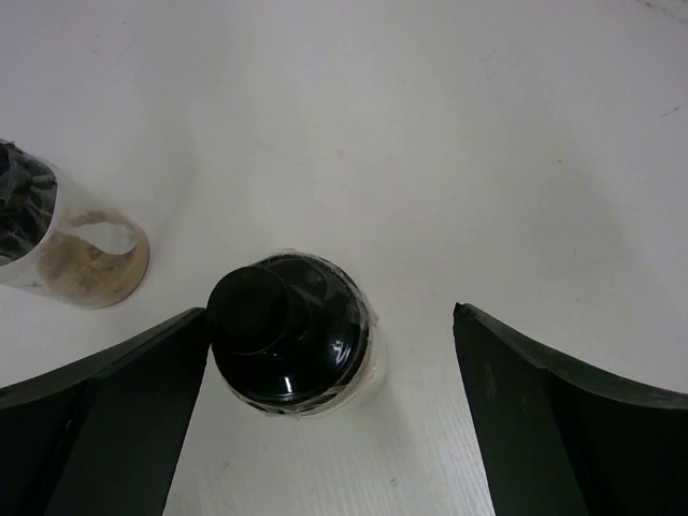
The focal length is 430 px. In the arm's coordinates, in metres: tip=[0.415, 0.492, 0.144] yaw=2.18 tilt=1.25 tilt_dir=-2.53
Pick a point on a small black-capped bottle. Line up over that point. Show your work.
Small black-capped bottle: pixel (299, 352)
Where the gripper would land: (331, 316)
Error right in the picture ≈ -0.009 m
Error up in the picture ≈ -0.016 m
Picture right, in the arm's axes = (cos(yaw), sin(yaw)) = (cos(2.18), sin(2.18)) = (-0.572, 0.820)
Picture up, in the arm's axes = (-sin(yaw), cos(yaw)) = (-0.820, -0.572)
Move = error right × picture right + error up × picture up = -0.009 × (-0.572, 0.820) + (-0.016) × (-0.820, -0.572) = (0.018, 0.002) m
New position = tip + move = (0.415, 0.492) + (0.018, 0.002) = (0.433, 0.494) m
Length of the move = √(0.018² + 0.002²) = 0.018 m
Lined up before moving (within 0.02 m)? 0.018 < 0.02, so yes
